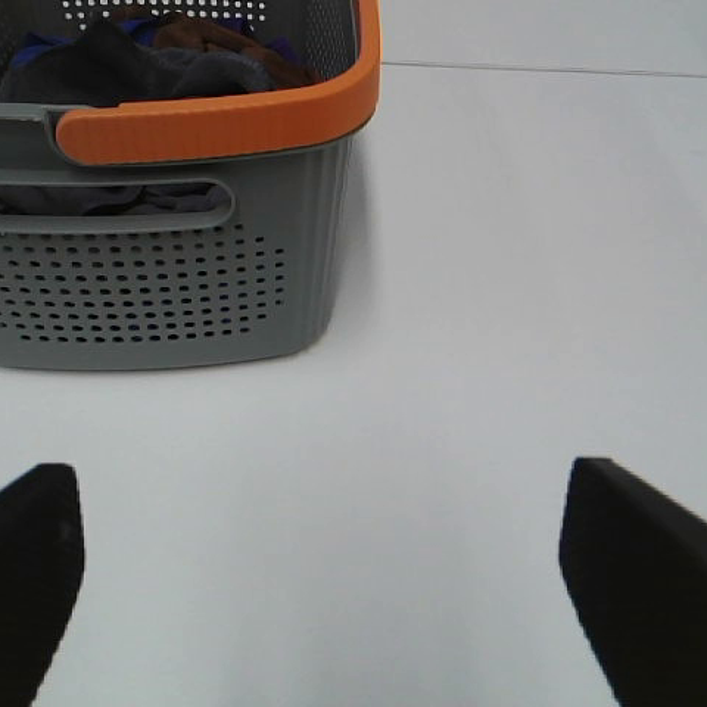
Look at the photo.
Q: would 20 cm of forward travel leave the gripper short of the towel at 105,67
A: Yes
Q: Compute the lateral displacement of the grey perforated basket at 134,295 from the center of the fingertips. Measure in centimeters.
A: 9.2 left
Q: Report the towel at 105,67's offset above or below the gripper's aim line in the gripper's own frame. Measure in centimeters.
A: 5.8 up
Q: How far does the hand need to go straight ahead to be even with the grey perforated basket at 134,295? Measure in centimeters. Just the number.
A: 25.3
